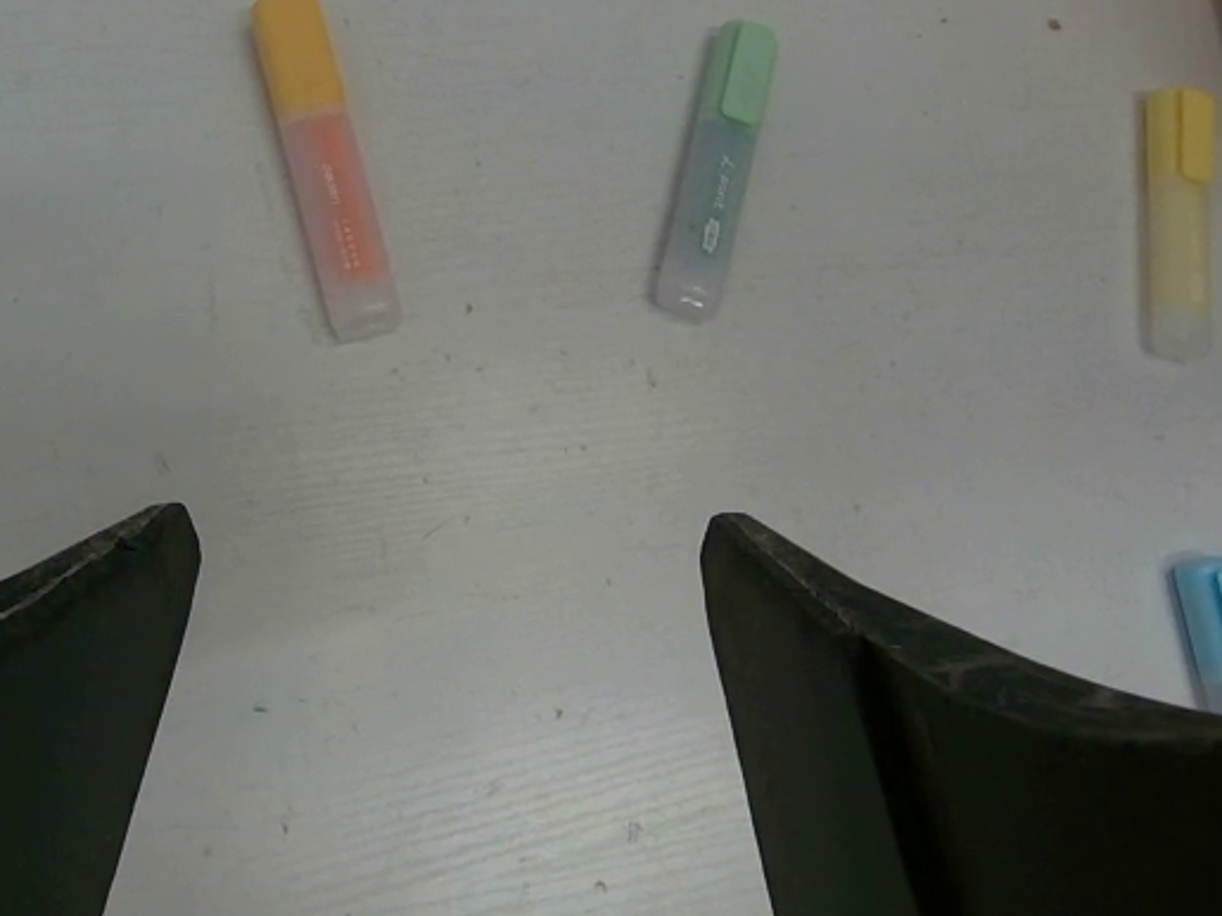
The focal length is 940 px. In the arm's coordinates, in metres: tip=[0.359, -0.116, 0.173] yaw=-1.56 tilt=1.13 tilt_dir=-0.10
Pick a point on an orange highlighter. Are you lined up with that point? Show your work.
Orange highlighter: pixel (331, 181)
Where the gripper would land if lowered vertically: (351, 588)
Offset right in the image ≈ -0.014 m
Offset up in the image ≈ 0.129 m
Image right, in the arm's axes = (cos(yaw), sin(yaw)) = (cos(-1.56), sin(-1.56)) = (0.011, -1.000)
Image up, in the arm's axes = (-sin(yaw), cos(yaw)) = (1.000, 0.011)
Move = offset right × image right + offset up × image up = -0.014 × (0.011, -1.000) + 0.129 × (1.000, 0.011) = (0.129, 0.015) m
Target = tip + move = (0.359, -0.116) + (0.129, 0.015) = (0.488, -0.101) m
Length of the move = √(0.129² + 0.015²) = 0.130 m
Lined up (within 0.02 m)? 0.130 ≥ 0.02, so no
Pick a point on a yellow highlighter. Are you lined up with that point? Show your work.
Yellow highlighter: pixel (1178, 115)
Where the gripper would land if lowered vertically: (351, 588)
Offset right in the image ≈ 0.332 m
Offset up in the image ≈ 0.200 m
Image right, in the arm's axes = (cos(yaw), sin(yaw)) = (cos(-1.56), sin(-1.56)) = (0.011, -1.000)
Image up, in the arm's axes = (-sin(yaw), cos(yaw)) = (1.000, 0.011)
Move = offset right × image right + offset up × image up = 0.332 × (0.011, -1.000) + 0.200 × (1.000, 0.011) = (0.204, -0.330) m
Target = tip + move = (0.359, -0.116) + (0.204, -0.330) = (0.563, -0.446) m
Length of the move = √(0.204² + (-0.330)²) = 0.388 m
Lined up (within 0.02 m)? 0.388 ≥ 0.02, so no
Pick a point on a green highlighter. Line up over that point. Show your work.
Green highlighter: pixel (741, 62)
Where the gripper would land if lowered vertically: (351, 588)
Offset right in the image ≈ 0.132 m
Offset up in the image ≈ 0.192 m
Image right, in the arm's axes = (cos(yaw), sin(yaw)) = (cos(-1.56), sin(-1.56)) = (0.011, -1.000)
Image up, in the arm's axes = (-sin(yaw), cos(yaw)) = (1.000, 0.011)
Move = offset right × image right + offset up × image up = 0.132 × (0.011, -1.000) + 0.192 × (1.000, 0.011) = (0.193, -0.130) m
Target = tip + move = (0.359, -0.116) + (0.193, -0.130) = (0.552, -0.246) m
Length of the move = √(0.193² + (-0.130)²) = 0.233 m
Already lined up (within 0.02 m)? 0.233 ≥ 0.02, so no
